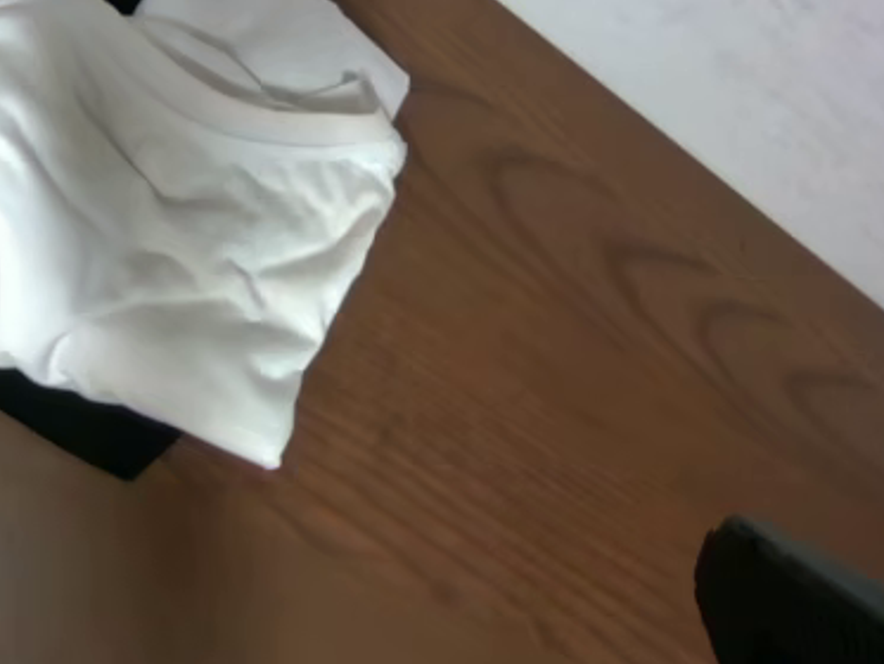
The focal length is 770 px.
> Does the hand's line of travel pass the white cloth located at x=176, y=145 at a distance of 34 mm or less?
No.
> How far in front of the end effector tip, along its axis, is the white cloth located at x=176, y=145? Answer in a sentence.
The white cloth located at x=176, y=145 lies ahead of the gripper tips, along the gripper axis, by 249 mm.
